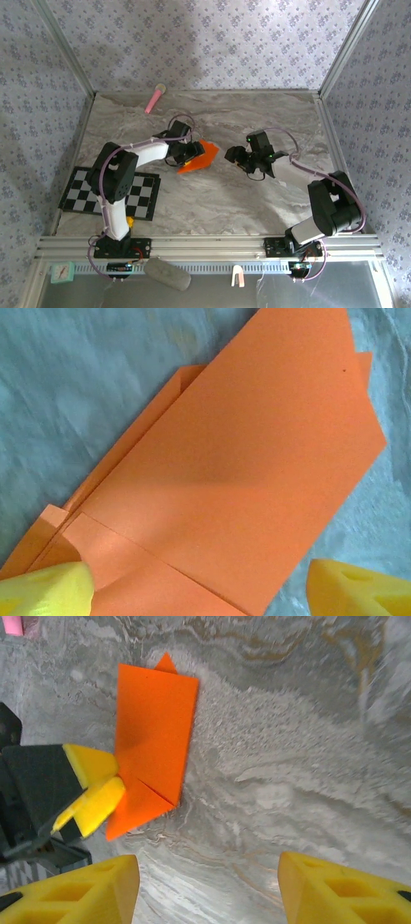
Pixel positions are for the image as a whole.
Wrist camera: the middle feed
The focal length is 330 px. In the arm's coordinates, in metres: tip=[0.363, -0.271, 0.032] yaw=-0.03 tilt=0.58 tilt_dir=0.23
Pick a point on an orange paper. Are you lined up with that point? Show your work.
Orange paper: pixel (237, 480)
Going straight down, the gripper lands at: (172, 555)
Offset right in the picture ≈ 0.024 m
Offset up in the picture ≈ 0.021 m
Picture right, in the arm's axes = (cos(yaw), sin(yaw)) = (cos(-0.03), sin(-0.03)) = (1.000, -0.030)
Picture up, in the arm's axes = (-sin(yaw), cos(yaw)) = (0.030, 1.000)
Move = offset right × picture right + offset up × picture up = 0.024 × (1.000, -0.030) + 0.021 × (0.030, 1.000) = (0.025, 0.020) m
Target = tip + move = (0.363, -0.271) + (0.025, 0.020) = (0.388, -0.251) m
Distance to move = √(0.025² + 0.020²) = 0.032 m
Lined up (within 0.02 m)? 0.032 ≥ 0.02, so no
